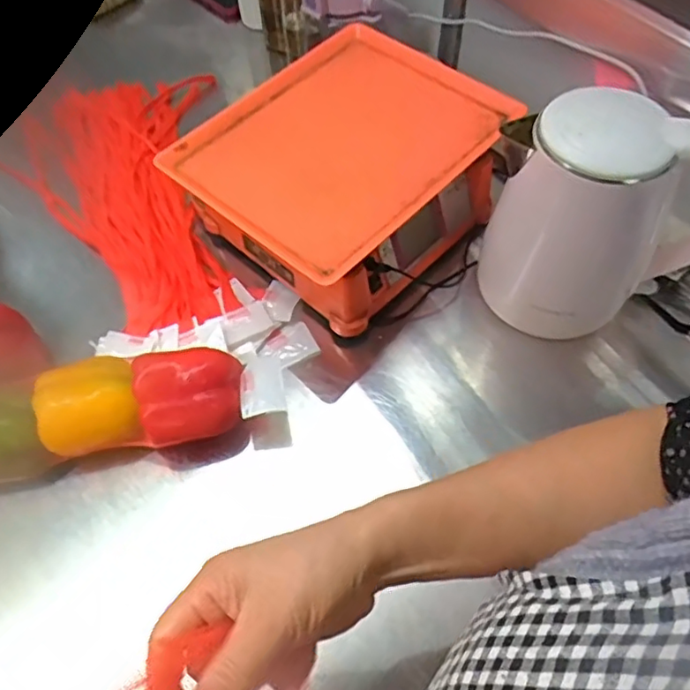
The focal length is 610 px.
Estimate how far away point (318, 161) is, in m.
0.601
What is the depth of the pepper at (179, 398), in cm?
54.1
